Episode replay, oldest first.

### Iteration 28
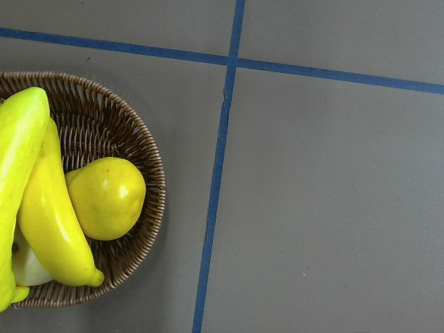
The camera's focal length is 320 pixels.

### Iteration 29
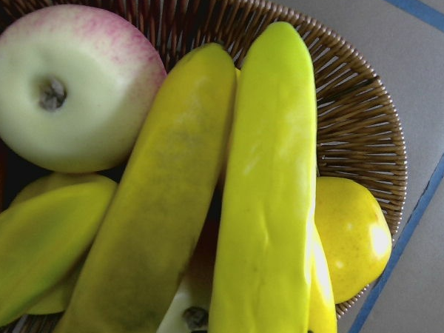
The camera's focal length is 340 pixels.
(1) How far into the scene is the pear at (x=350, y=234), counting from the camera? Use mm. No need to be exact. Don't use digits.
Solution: one hundred seventy-nine millimetres
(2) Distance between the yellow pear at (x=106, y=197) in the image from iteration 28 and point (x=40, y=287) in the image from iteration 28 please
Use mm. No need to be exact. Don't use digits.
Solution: one hundred twenty-eight millimetres
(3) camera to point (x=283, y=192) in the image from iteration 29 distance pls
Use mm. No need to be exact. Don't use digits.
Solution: one hundred five millimetres
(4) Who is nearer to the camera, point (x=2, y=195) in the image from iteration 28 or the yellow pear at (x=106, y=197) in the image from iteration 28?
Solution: point (x=2, y=195) in the image from iteration 28
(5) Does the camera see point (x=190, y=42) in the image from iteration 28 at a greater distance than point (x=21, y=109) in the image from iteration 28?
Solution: yes
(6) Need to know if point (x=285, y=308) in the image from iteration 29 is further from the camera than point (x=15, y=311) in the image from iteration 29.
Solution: no
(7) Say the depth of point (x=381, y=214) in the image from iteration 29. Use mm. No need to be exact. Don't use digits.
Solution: one hundred ninety-two millimetres
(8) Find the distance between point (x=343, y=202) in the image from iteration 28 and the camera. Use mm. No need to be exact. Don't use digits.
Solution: three hundred sixty millimetres
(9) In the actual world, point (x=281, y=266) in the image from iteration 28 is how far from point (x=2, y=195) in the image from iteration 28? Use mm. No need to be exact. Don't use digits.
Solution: two hundred seventy-six millimetres
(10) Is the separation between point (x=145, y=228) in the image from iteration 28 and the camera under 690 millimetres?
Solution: yes
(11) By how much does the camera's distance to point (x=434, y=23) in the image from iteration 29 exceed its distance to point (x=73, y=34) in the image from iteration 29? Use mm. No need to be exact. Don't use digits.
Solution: ninety-nine millimetres
